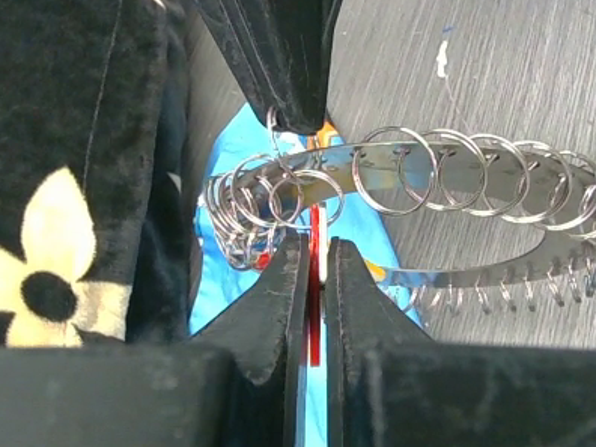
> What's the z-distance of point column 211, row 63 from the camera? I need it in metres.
~0.526 metres.
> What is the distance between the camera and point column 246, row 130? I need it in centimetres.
~45.0 centimetres.
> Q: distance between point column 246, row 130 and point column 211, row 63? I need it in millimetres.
~112 millimetres.
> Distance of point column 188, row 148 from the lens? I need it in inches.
~19.5 inches.
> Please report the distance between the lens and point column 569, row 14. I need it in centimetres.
~37.8 centimetres.
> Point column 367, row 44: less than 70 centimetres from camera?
Yes.
